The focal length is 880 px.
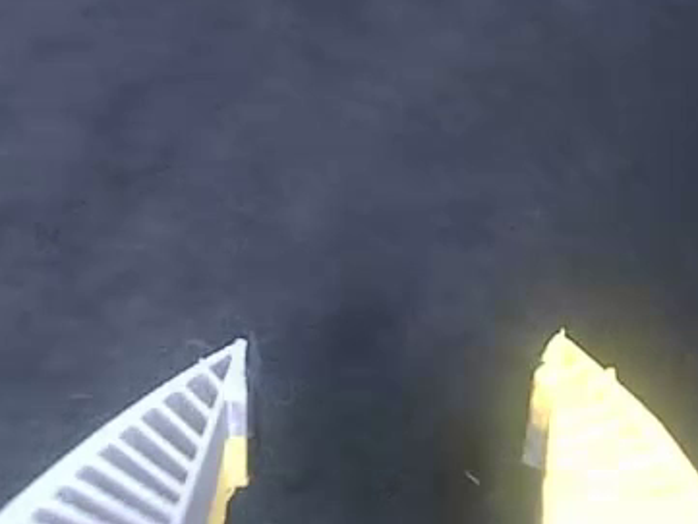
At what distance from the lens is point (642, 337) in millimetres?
160

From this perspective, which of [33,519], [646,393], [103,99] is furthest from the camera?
[646,393]

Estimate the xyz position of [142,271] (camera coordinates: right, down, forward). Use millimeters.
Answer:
(-34, 2, 145)

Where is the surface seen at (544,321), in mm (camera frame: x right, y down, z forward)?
(35, 11, 157)

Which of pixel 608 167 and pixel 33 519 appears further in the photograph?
pixel 608 167

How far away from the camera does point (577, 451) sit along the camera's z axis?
105mm

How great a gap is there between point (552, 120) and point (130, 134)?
0.071 metres

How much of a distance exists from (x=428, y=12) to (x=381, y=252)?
0.041 m

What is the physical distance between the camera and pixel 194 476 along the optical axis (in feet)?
0.331

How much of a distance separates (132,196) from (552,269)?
0.073 meters

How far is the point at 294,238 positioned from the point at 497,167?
0.037m

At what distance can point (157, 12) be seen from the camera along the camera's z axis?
14.0cm

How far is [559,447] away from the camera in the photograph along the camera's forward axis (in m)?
0.106

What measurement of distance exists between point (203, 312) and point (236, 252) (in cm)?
1.1

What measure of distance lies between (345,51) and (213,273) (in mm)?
43

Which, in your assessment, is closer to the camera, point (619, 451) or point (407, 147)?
point (619, 451)

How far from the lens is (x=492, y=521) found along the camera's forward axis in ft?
0.525

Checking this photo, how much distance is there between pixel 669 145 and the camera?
0.509ft

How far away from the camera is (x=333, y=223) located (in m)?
0.148

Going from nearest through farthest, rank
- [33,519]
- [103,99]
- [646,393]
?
[33,519], [103,99], [646,393]

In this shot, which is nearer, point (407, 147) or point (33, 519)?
point (33, 519)

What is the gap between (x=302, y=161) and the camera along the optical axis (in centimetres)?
14.6

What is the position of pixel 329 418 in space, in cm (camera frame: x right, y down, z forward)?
(-0.3, 2.7, 15.3)
